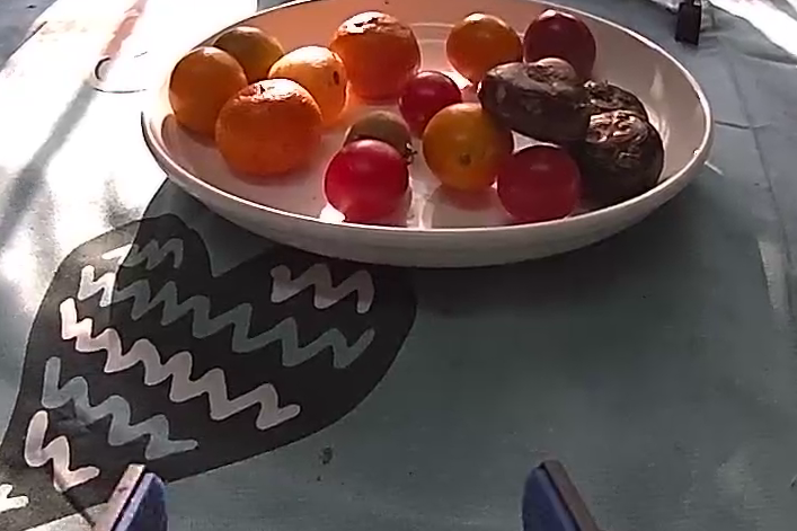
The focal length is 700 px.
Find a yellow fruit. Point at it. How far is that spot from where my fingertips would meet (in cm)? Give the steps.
Where the fingertips would meet: at (355, 491), depth ≈ 12.9 cm
Yellow fruit: at (317, 71), depth ≈ 30.4 cm
Ahead = object depth - fingertip depth = 30.4 - 12.9 = 17.5 cm
Right of the fingertips ≈ -1.6 cm
Down from the fingertips ≈ -14.0 cm
Distance = sqrt(ahead^2 + right^2 + down^2) = sqrt(17.5^2 + (-1.6)^2 + (-14.0)^2) = 22.5 cm
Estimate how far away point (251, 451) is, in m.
0.198
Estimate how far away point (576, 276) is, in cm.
24.0
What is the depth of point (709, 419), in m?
0.187
